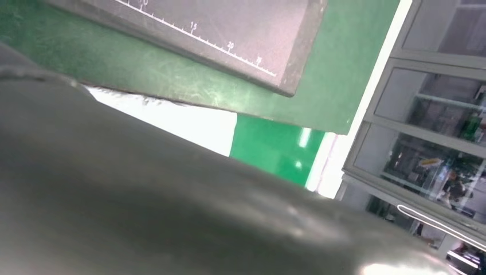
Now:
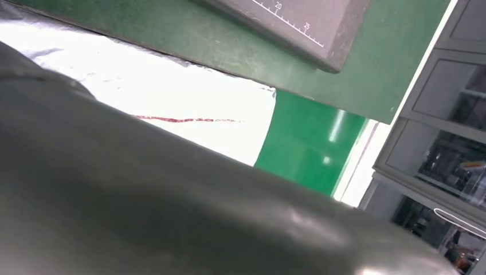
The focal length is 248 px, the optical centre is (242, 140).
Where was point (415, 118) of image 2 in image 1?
[377, 121]
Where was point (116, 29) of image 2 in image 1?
[76, 73]
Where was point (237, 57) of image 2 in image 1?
[196, 88]
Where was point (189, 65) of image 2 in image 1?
[148, 102]
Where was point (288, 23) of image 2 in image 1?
[241, 59]
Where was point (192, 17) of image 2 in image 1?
[150, 57]
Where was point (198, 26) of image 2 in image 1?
[157, 64]
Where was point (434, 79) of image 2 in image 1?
[391, 85]
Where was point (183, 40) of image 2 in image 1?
[143, 78]
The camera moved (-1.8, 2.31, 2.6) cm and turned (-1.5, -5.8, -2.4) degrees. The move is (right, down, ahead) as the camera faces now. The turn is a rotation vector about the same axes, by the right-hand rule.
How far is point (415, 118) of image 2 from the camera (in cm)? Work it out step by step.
In image 1: (377, 121)
Lens distortion: small
With the camera's turn undone = (377, 121) rotated by (1.5, 5.8, 2.4) degrees = (413, 120)
Parallax in x = 413 - 415 = -2 px, too small to triangulate
Estimated depth ≈ 247.9 cm
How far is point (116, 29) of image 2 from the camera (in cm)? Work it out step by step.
In image 1: (76, 73)
Lens distortion: small
With the camera's turn undone = (76, 73) rotated by (1.5, 5.8, 2.4) degrees = (112, 64)
Parallax in y = 64 - 29 = 35 px
Pixels from centre = 64 - 140 = -76 px
Depth = (focal length * move down - pixels from centre * move ahead) / parallax = (248 * 2.31 - (-76) * 2.6) / 35 = (572.88 - (-197.6)) / 35 = 770.48 / 35 = 22.0 cm
